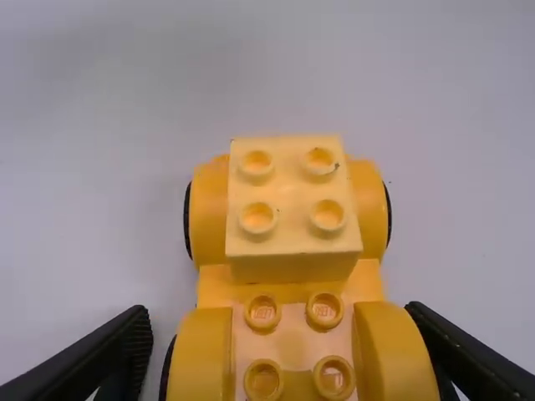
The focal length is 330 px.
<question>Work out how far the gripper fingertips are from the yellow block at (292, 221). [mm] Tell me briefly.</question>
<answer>About 34 millimetres.</answer>
